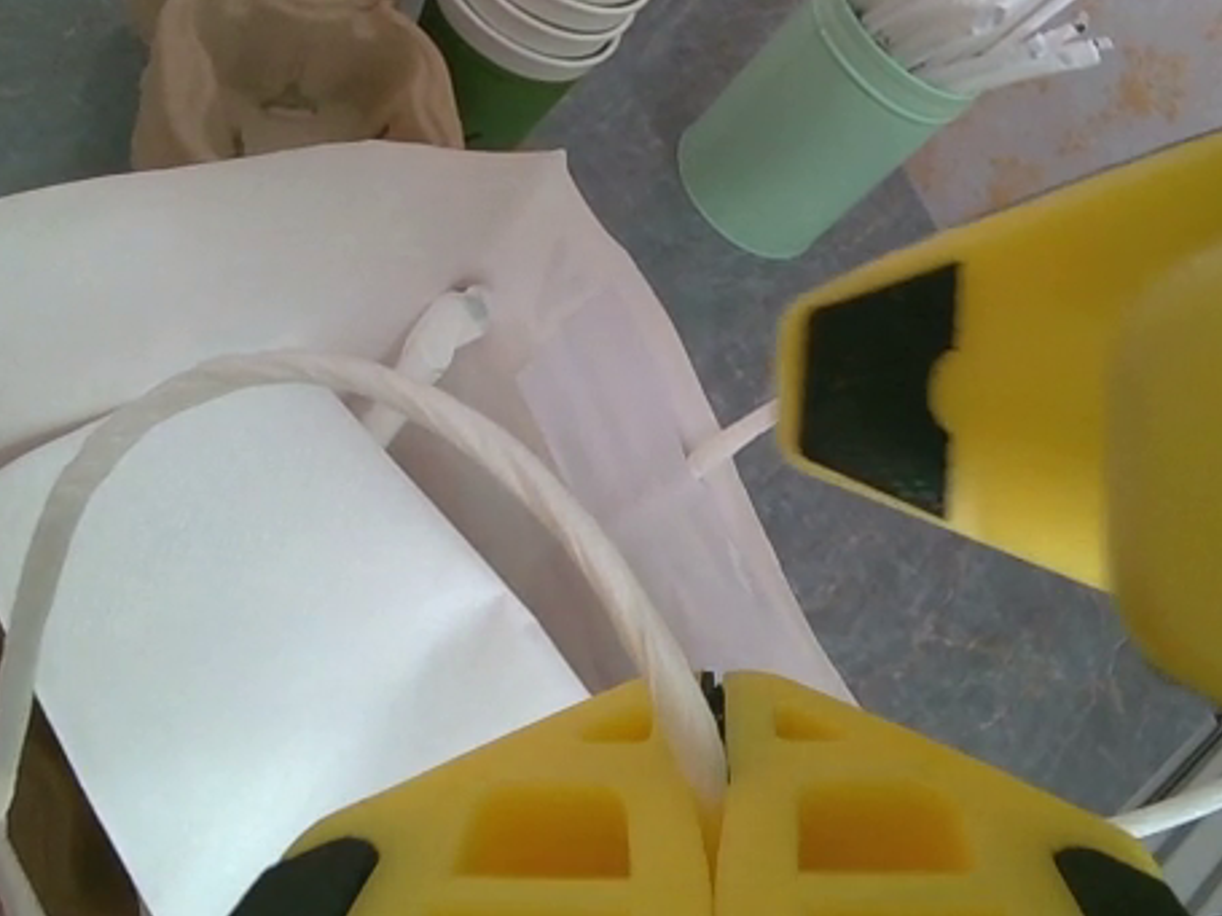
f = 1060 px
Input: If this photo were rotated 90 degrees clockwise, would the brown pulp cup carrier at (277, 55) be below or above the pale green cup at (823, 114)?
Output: above
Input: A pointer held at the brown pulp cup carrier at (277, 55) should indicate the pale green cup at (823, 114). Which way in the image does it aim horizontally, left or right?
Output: right
